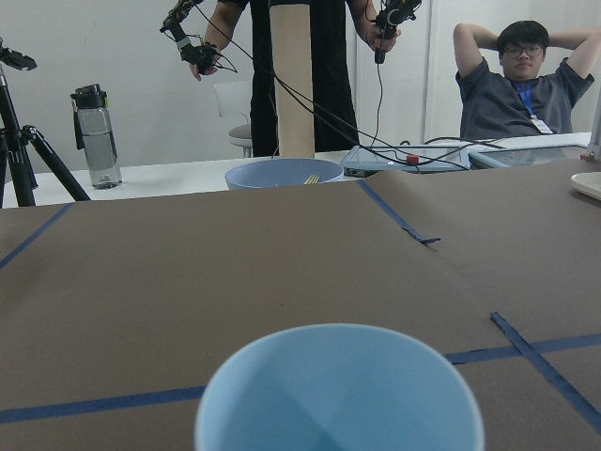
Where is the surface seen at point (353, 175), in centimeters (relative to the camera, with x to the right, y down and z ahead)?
(12.4, -12.5, 103.3)

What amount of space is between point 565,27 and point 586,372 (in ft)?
9.54

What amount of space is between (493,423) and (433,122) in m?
2.55

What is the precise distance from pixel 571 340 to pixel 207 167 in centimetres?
102.8

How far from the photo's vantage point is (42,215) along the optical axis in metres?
0.55

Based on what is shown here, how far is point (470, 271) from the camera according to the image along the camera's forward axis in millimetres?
367

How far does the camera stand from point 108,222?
0.52 metres

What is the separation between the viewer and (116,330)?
0.31 meters

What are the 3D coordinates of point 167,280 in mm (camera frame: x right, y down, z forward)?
(-115, 45, 376)

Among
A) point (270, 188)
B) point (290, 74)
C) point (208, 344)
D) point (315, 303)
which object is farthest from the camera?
point (290, 74)

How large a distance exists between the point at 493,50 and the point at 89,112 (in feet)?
5.73

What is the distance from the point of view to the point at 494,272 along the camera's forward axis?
36.3 centimetres

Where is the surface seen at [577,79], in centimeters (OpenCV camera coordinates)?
(114.0, -61.2, 178.9)

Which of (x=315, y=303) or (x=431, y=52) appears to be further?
(x=431, y=52)

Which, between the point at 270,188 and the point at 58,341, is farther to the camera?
the point at 270,188

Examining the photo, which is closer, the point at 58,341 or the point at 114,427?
the point at 114,427

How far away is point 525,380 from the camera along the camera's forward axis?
9.65 inches

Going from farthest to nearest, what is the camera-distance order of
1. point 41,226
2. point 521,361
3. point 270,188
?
point 270,188
point 41,226
point 521,361

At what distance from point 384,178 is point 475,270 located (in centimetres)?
28.3

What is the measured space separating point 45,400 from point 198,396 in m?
0.09

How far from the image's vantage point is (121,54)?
2.17 m

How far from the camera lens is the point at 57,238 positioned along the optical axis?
18.84 inches

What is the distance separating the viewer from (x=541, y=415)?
22.1 cm
